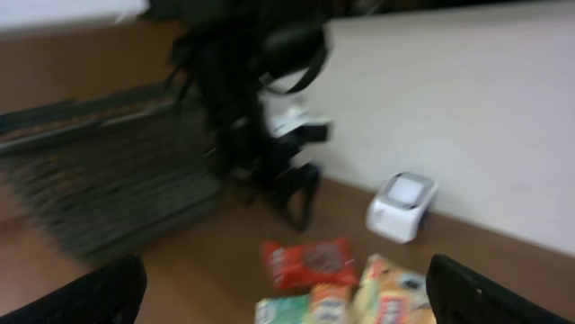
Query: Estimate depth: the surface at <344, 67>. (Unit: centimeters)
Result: 66.8
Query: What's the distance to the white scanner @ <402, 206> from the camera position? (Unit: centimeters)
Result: 55.2
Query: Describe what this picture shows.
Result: A blurry wrist-camera view shows a brown surface with several colourful packets, a small white boxy device, a dark robot arm and a dark grey basket-like container, with a white wall or panel behind.
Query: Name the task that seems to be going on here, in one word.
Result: Sorting
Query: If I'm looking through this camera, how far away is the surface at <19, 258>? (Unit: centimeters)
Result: 61.1
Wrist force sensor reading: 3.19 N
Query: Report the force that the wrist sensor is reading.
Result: The wrist sensor is reading a force of 3.19 N.
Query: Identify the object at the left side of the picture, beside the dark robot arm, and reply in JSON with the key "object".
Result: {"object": "dark grey basket-like container"}
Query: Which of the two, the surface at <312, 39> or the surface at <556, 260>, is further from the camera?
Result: surface at <556, 260>
